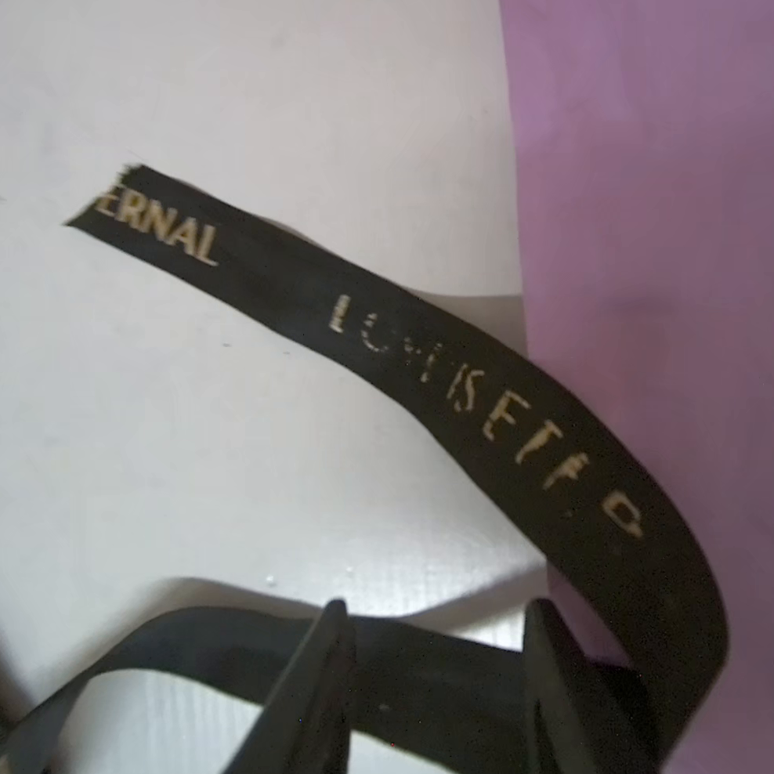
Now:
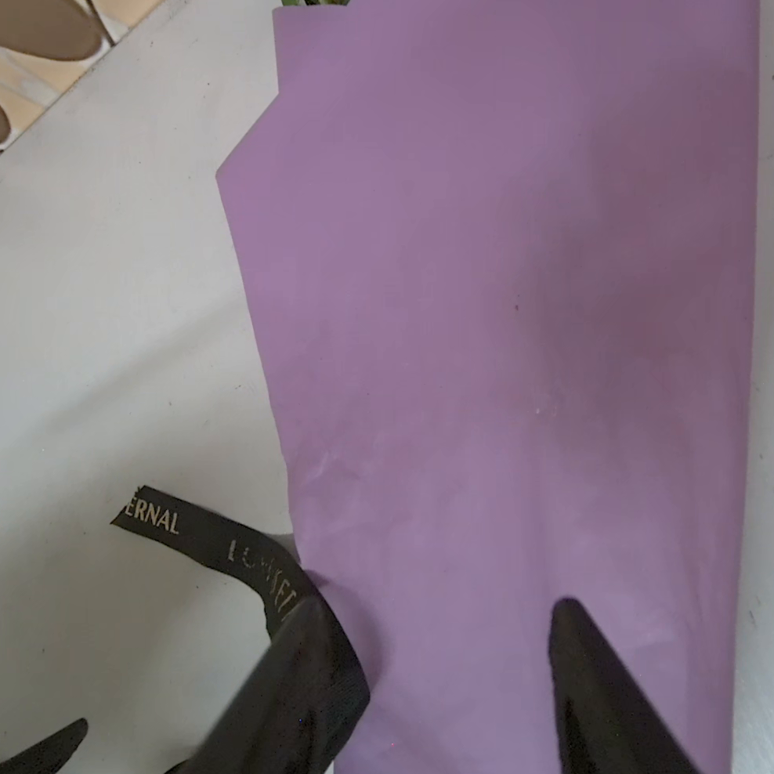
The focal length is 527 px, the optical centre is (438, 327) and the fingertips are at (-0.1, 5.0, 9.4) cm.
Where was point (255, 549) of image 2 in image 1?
[393, 320]
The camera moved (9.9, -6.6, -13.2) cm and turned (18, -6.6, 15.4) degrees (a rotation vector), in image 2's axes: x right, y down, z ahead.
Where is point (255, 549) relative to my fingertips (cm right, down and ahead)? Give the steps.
Same point in image 1: (393, 320)
Lens distortion: small
With the camera's turn undone = (393, 320) rotated by (-18, 6.6, -15.4) degrees = (476, 493)
Parallax in x = 476 − 255 = 221 px
Pixels from centre = 476 − 438 = 38 px
Depth = (focal length × move right − pixels from centre × move ahead) / parallax = (527 × 9.9 − 38 × (-13.2)) / 221 = (5217.3 − (-501.6)) / 221 = 5718.9 / 221 = 25.9 cm
Right of the camera ≈ -9.0 cm
Down from the camera ≈ 10.2 cm
Offset = (right, down, depth) − fingertips = (-9.0, 10.2, 25.9) − (-0.1, 5.0, 9.4) = (-8.9, 5.2, 16.5) cm
Between the fingers? no
